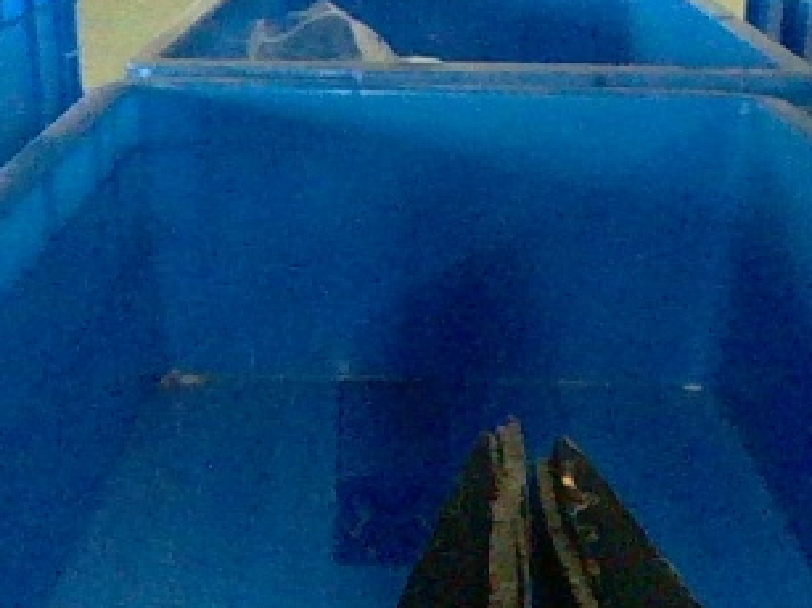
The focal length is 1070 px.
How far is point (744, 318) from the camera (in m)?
0.501
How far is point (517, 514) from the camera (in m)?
0.086
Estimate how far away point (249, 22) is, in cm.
78.8
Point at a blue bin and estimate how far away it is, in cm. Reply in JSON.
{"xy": [575, 40], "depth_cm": 95.8}
